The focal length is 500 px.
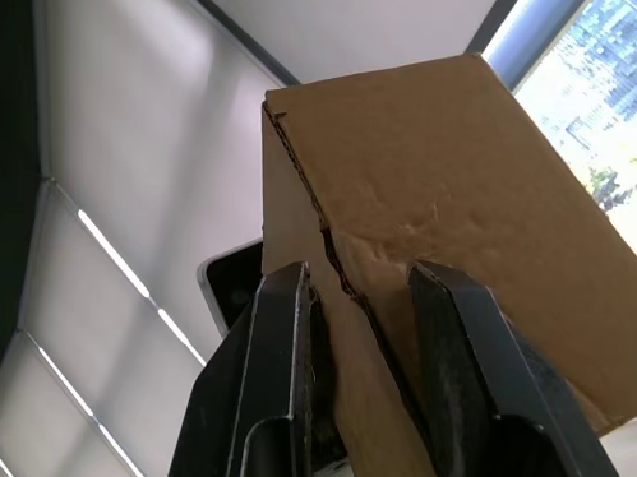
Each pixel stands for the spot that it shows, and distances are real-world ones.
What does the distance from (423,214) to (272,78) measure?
0.943 meters

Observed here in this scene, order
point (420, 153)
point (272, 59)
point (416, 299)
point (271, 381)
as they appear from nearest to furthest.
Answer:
1. point (271, 381)
2. point (416, 299)
3. point (420, 153)
4. point (272, 59)

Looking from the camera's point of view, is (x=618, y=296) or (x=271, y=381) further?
(x=618, y=296)

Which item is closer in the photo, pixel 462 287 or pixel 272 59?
pixel 462 287

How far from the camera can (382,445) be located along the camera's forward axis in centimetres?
10.3

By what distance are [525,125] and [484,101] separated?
0.042 ft

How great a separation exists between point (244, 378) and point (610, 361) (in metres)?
0.079

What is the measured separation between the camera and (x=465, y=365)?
0.218ft

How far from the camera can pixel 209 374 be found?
2.70 inches

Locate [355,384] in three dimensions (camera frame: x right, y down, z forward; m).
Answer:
(0.008, 0.033, 0.111)

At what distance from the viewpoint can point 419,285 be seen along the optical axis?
88 millimetres

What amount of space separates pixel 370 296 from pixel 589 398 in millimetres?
48

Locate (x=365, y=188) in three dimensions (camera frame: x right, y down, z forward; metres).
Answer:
(0.011, -0.011, 0.116)

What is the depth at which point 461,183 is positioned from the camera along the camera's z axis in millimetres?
121

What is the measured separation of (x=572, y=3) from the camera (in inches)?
35.08

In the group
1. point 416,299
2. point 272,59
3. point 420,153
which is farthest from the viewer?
point 272,59

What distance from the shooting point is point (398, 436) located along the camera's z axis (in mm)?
91

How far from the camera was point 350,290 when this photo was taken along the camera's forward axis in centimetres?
10.5

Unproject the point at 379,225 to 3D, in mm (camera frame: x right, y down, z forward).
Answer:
(14, -3, 111)

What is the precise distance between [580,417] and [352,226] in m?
0.060

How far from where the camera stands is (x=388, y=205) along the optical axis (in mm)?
114

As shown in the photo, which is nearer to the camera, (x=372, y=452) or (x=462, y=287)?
(x=462, y=287)

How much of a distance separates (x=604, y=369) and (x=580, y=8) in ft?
3.277
